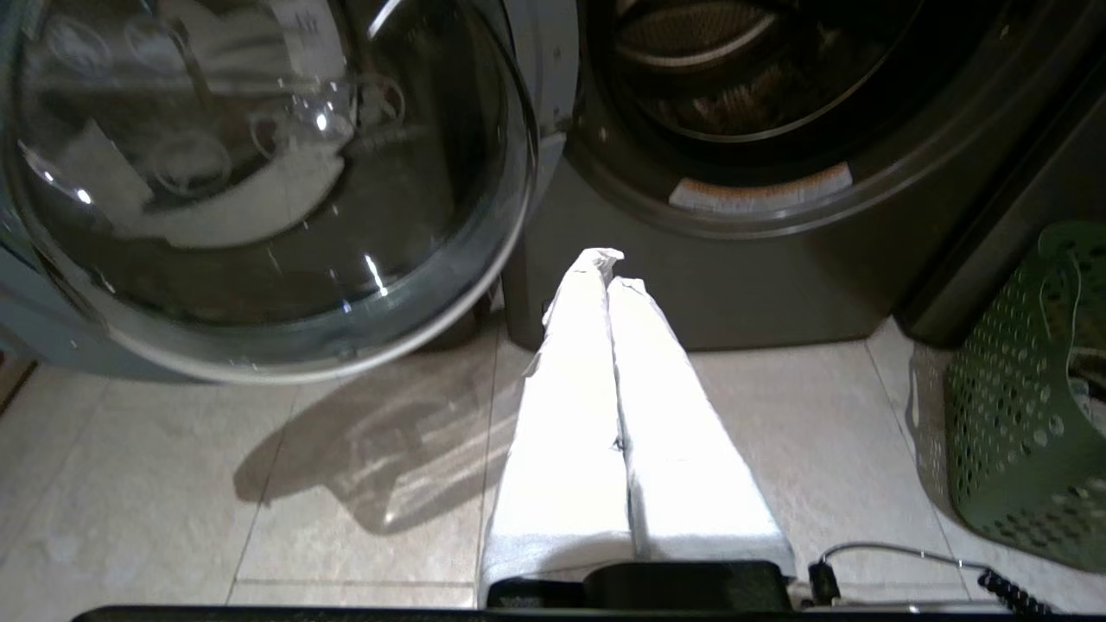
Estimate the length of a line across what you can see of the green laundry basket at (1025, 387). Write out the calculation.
Real size ≈ 40.2 cm
Opposite edges: (1025, 258), (1025, 549)
Size in the image = 549 - 258 = 291 px
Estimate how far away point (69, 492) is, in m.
0.875
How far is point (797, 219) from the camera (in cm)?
78.4
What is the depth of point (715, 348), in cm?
100.5
